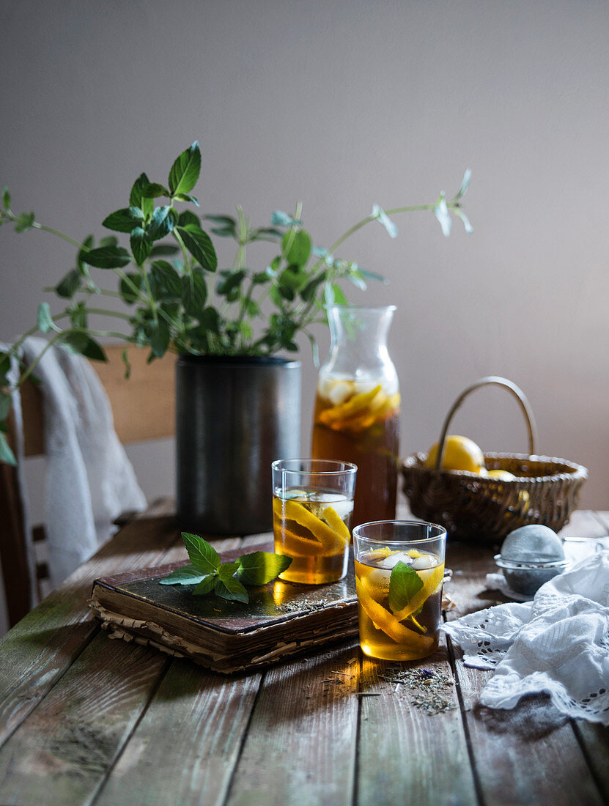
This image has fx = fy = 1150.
From the lens, the wicker basket at x=492, y=494 is about 1.119 metres away.
The distance from the camera to the worn book cover at x=225, y=619 is 0.857 metres.
Between the glass carafe at x=360, y=407 and the white cloth on chair at x=80, y=459, the one lying at greater depth is the white cloth on chair.
Measured from the camera, the closer of the drinking glass at x=399, y=587 and the dark metal pot at x=232, y=440 is the drinking glass.
Pixel x=58, y=480 sits 1.322 metres from the camera.
Along the camera's viewing axis, pixel x=208, y=634 is 0.850 metres out.
